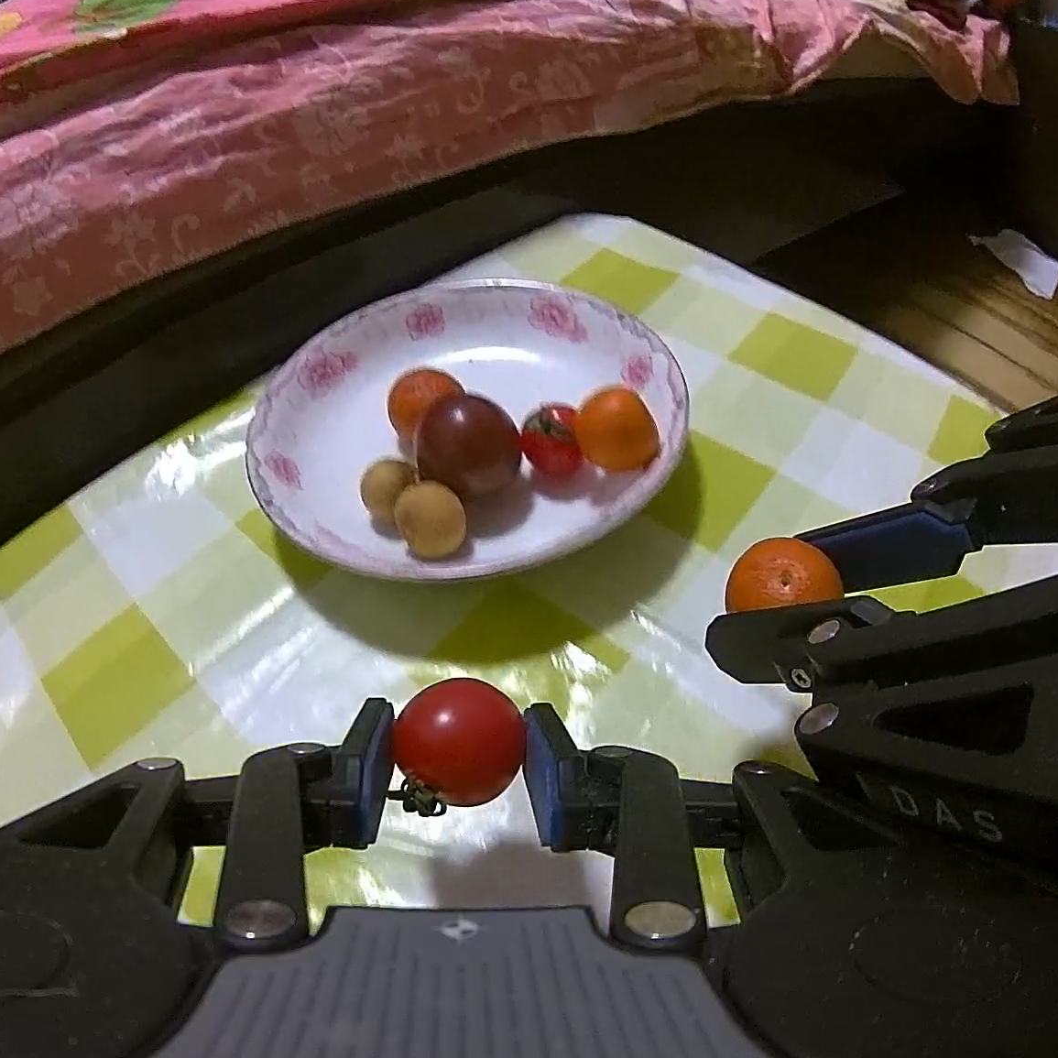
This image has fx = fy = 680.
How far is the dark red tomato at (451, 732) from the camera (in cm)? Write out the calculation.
True span ≈ 2.8 cm
Opposite edges: (407, 703), (515, 775)
Apparent span = sqrt((515 - 407)^2 + (775 - 703)^2) = 130 px
Depth = focal length * true span / apparent span = 680 * 2.8 / 130 = 14.6 cm
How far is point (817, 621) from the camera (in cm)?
12.0
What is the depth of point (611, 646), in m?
0.225
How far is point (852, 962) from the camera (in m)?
0.047
